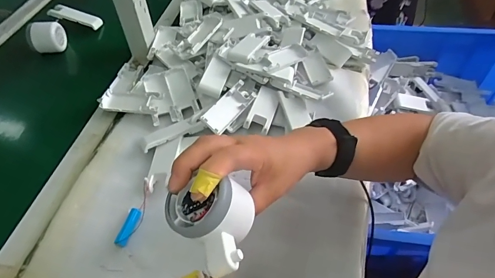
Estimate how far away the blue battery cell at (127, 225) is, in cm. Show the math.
Opposite edges: (139, 208), (119, 247)
Actual size ≈ 5.8 cm
Size in pixels = √((139 - 119)² + (247 - 208)²) = 44 px
Focal length ≈ 340 px
Distance = focal length × actual size / size in pixels = 340 × 5.8 / 44 = 44.8 cm
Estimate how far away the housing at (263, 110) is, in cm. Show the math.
Opposite edges: (265, 86), (247, 128)
Actual size ≈ 7.6 cm
Size in pixels = √((265 - 247)² + (128 - 86)²) = 46 px
Distance = focal length × actual size / size in pixels = 340 × 7.6 / 46 = 56.2 cm
